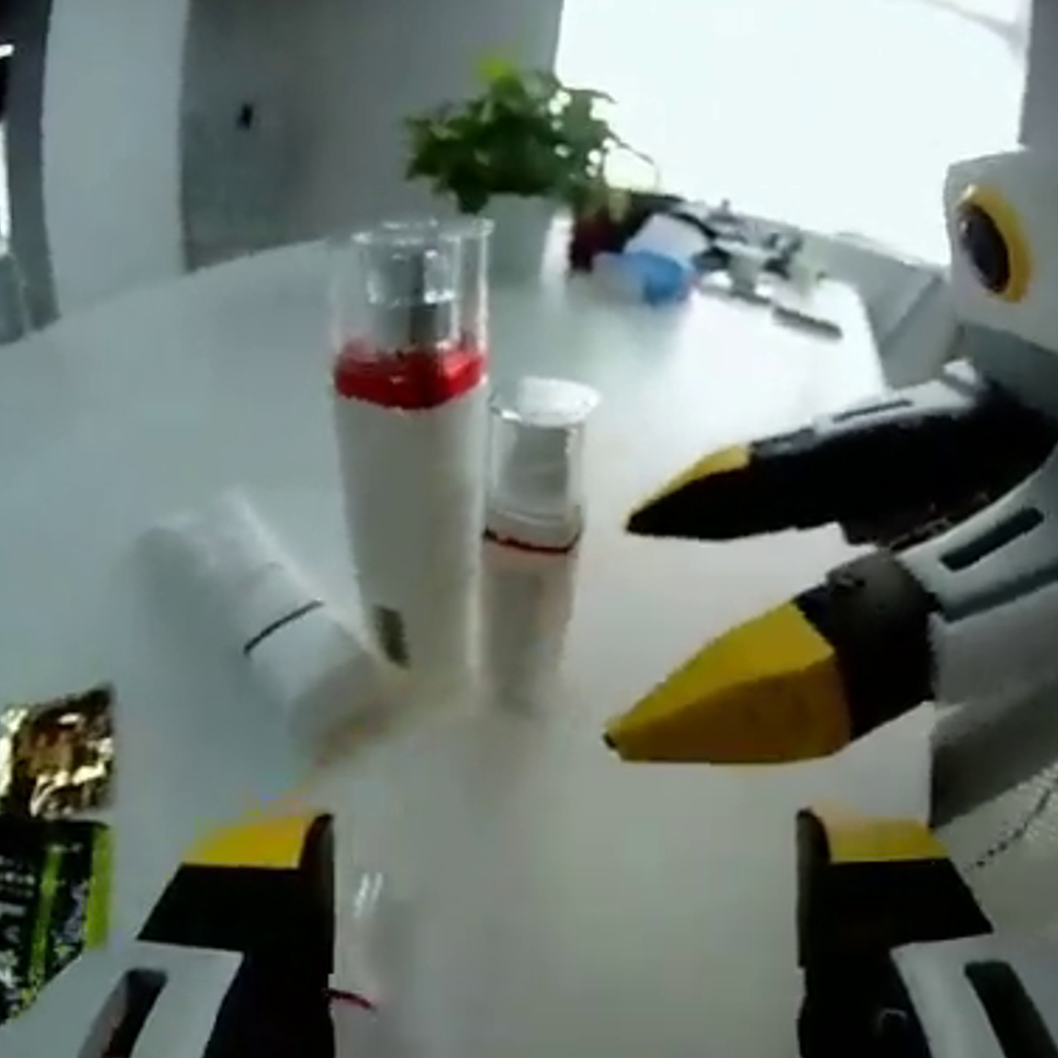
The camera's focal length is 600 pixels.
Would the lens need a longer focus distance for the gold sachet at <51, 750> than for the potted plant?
no

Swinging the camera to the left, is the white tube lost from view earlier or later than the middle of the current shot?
later

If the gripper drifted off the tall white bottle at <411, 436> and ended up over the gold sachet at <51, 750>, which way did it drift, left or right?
left

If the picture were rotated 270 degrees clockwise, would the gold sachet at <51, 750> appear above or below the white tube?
below

